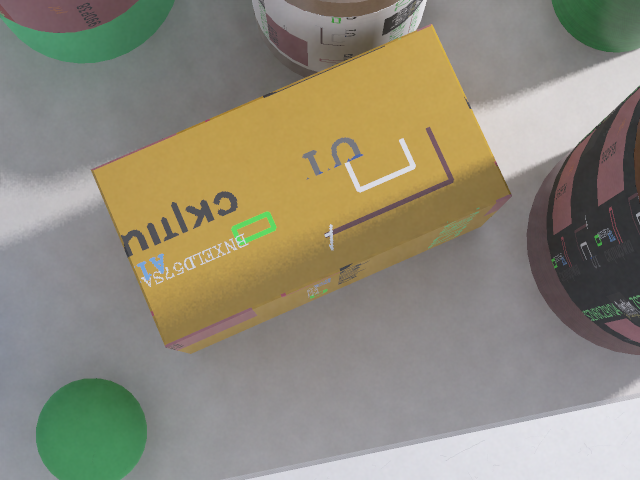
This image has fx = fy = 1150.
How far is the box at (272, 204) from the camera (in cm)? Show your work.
Real span ≈ 12.2 cm
Opposite edges: (131, 265), (475, 118)
Span in pixels = √((475 − 131)² + (265 − 118)²) = 374 px
Distance from the camera = focal length × real span ÷ span in pixels = 1150 × 12.2 ÷ 374 = 37.5 cm
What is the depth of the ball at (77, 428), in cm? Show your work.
Real span ≈ 3.9 cm
Opposite edges: (36, 428), (146, 428)
Span in pixels = 146 − 36 = 110 px
Distance from the camera = focal length × real span ÷ span in pixels = 1150 × 3.9 ÷ 110 = 40.8 cm
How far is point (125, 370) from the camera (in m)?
0.44
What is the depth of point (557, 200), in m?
0.39
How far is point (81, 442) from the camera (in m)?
0.40
